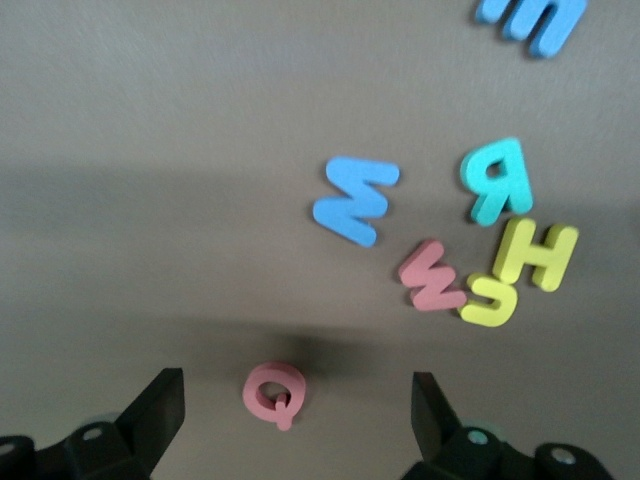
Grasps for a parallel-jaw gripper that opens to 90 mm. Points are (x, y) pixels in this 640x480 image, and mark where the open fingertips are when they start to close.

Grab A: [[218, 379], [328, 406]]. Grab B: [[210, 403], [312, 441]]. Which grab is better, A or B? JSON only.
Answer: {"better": "A", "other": "slips"}

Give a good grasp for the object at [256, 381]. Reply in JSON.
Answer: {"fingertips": [[220, 373], [327, 406]]}

